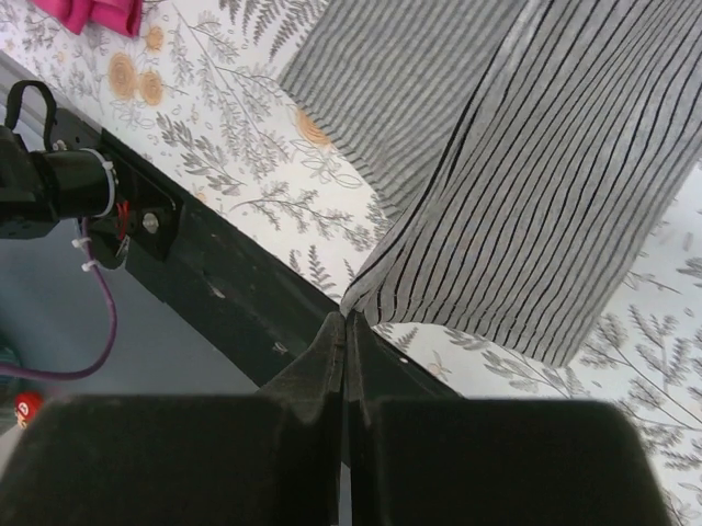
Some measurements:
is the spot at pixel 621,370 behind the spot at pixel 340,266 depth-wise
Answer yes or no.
No
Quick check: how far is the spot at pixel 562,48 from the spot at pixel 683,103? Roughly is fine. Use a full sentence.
Going straight from the spot at pixel 562,48 to the spot at pixel 683,103 covers 6 cm.
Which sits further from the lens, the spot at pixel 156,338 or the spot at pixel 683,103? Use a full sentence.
Measured from the camera, the farther of the spot at pixel 683,103 and the spot at pixel 156,338 is the spot at pixel 156,338.
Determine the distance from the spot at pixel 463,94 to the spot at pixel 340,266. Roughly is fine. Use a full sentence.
A straight line from the spot at pixel 463,94 to the spot at pixel 340,266 would be 14 cm long.
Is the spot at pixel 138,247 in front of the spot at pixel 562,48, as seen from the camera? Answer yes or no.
No
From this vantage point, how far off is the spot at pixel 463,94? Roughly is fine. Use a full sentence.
The camera sees the spot at pixel 463,94 at a depth of 24 cm.
